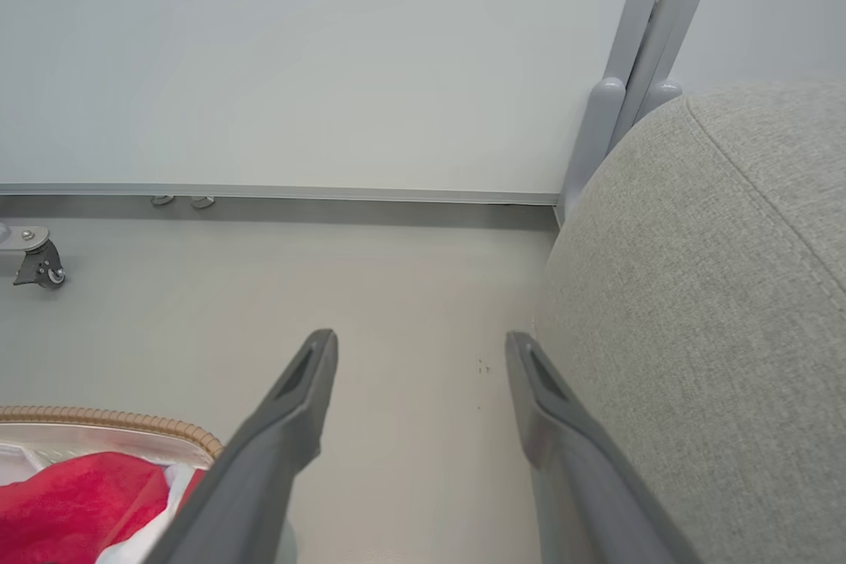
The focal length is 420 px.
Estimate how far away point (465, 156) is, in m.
0.563
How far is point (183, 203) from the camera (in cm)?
70.9
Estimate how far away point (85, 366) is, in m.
0.501
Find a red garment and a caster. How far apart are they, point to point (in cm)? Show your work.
Red garment: at (48, 518), depth ≈ 27.3 cm
Caster: at (40, 272), depth ≈ 54.6 cm
Gap in the image plane ≈ 30.9 cm
Depth gap = 54.6 - 27.3 = 27.3 cm
Distance = sqrt(gap in the image plane^2 + depth gap^2) = sqrt(30.9^2 + 27.3^2) = 41.2 cm
